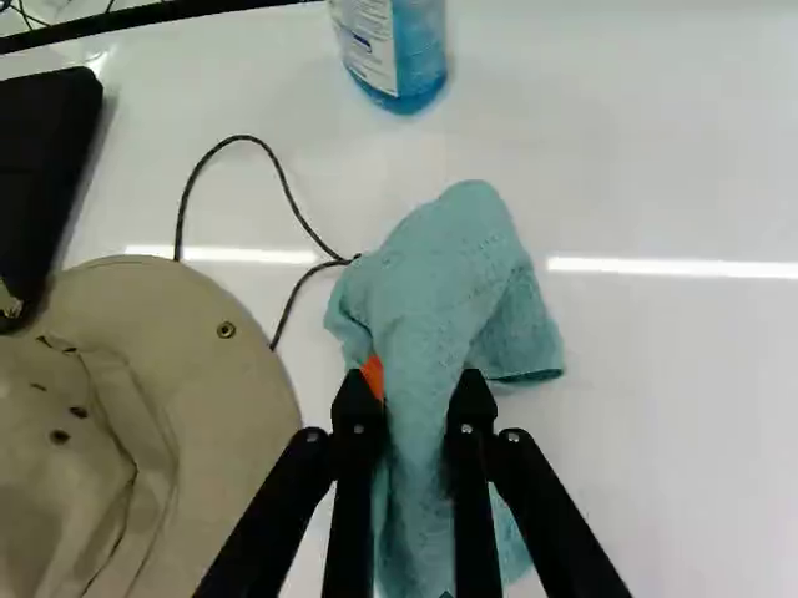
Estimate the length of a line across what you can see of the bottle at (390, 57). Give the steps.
Real size: about 8.4 cm
Edge pixels: (342, 57), (447, 57)
Size in the image = 447 - 342 = 105 px
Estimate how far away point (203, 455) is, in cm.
19.3
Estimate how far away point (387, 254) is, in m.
0.129
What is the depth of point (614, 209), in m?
0.222
